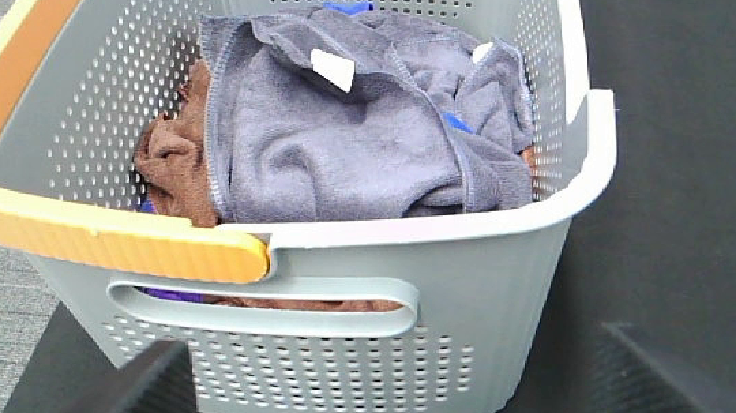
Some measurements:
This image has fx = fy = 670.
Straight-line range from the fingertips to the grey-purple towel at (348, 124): 32.9 centimeters.
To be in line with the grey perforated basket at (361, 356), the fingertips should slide 0.8 centimeters to the left.
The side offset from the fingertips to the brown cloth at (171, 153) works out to 12.7 centimeters to the left.
